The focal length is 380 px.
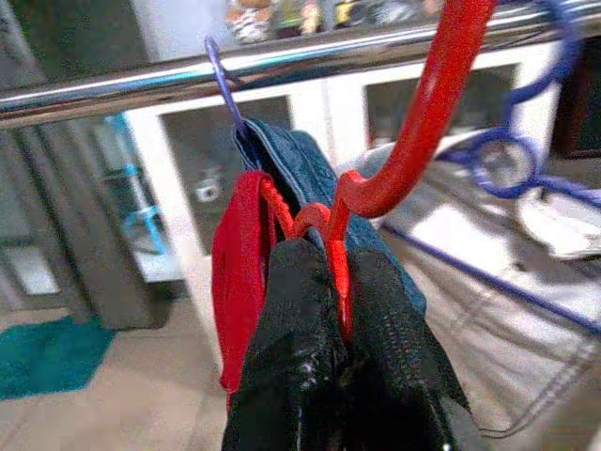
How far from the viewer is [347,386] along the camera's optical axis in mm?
62

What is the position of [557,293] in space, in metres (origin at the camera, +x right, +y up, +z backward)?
(0.163, -0.046, -0.242)

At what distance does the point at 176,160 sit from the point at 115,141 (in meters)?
0.486

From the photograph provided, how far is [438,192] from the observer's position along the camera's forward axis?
28.4 cm

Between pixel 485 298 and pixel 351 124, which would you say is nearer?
pixel 485 298

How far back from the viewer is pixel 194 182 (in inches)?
31.44

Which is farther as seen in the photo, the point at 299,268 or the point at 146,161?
the point at 146,161

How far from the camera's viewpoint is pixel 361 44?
0.640 ft

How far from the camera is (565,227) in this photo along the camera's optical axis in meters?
0.217

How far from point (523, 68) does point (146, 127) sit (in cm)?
65.7

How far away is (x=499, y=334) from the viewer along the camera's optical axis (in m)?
0.278

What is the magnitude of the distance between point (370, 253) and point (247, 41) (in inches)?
40.24

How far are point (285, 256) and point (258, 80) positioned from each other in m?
0.156

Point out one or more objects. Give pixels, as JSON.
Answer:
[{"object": "red hanger", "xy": [413, 123]}]

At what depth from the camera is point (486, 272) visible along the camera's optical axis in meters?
0.271

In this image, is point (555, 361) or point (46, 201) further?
point (46, 201)

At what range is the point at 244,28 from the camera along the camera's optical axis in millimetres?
958

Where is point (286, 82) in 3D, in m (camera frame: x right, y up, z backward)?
(-0.009, 0.078, -0.211)
